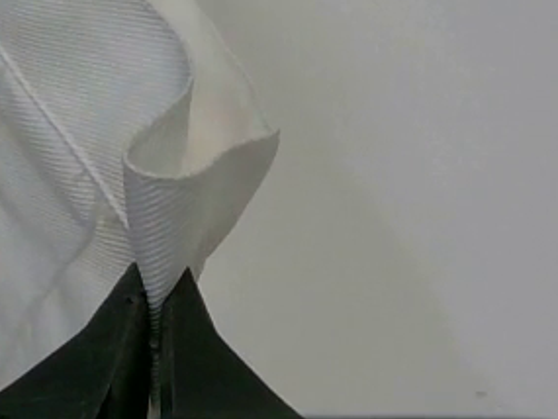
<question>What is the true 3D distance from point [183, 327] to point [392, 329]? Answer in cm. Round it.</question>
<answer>About 41 cm.</answer>
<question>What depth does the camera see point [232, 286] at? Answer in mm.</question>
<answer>I'd say 491 mm.</answer>
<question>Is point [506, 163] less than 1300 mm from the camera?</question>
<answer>Yes</answer>
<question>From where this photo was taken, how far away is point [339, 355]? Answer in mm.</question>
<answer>About 492 mm from the camera.</answer>
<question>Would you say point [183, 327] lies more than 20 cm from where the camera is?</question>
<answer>No</answer>
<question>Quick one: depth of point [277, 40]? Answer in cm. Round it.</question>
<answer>Its depth is about 55 cm.</answer>
